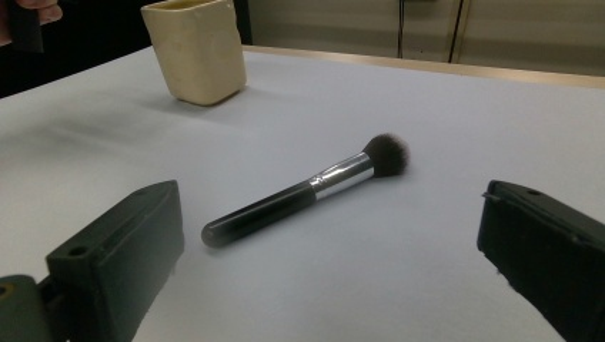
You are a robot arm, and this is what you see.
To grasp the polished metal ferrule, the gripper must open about 18 mm.
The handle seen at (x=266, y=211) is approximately 16 mm in width.
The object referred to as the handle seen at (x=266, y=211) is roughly 80 mm long.
